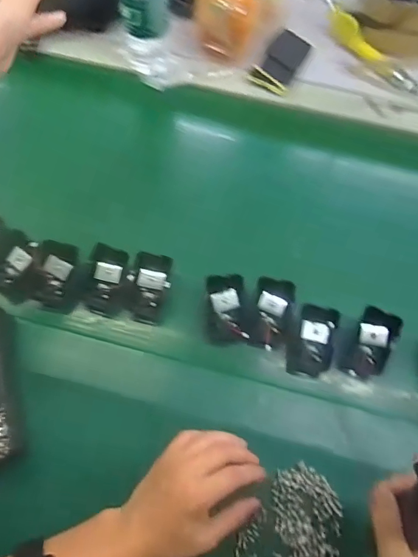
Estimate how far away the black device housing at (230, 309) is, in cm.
51.6
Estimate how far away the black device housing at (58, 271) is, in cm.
52.3
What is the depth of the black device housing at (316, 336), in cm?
51.0
